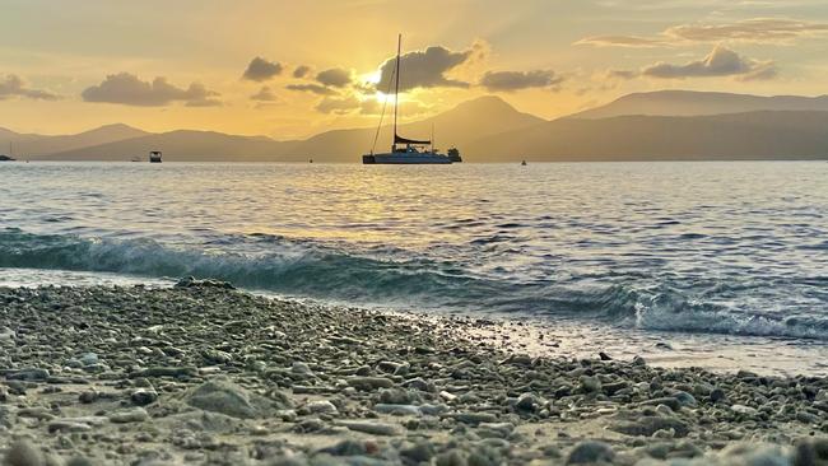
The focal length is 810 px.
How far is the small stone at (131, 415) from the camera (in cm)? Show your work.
Opposite edges: (108, 417), (148, 413)
Real span ≈ 29.9 cm
Span in pixels = √((148 − 108)² + (417 − 413)²) = 40 px
Depth = focal length × real span / span in pixels = 810 × 29.9 / 40 = 605.5 cm
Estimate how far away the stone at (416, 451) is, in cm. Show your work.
Opposite edges: (399, 455), (433, 448)
Real span ≈ 20.9 cm
Span in pixels = √((433 − 399)² + (455 − 448)²) = 35 px
Depth = focal length × real span / span in pixels = 810 × 20.9 / 35 = 483.7 cm
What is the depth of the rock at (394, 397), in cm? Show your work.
Opposite edges: (379, 395), (413, 396)
Real span ≈ 30.1 cm
Span in pixels = √((413 − 379)² + (396 − 395)²) = 34 px
Depth = focal length × real span / span in pixels = 810 × 30.1 / 34 = 717.1 cm
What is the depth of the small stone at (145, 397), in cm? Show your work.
Opposite edges: (129, 396), (158, 396)
Real span ≈ 23.1 cm
Span in pixels = 158 − 129 = 29 px
Depth = focal length × real span / span in pixels = 810 × 23.1 / 29 = 645.2 cm
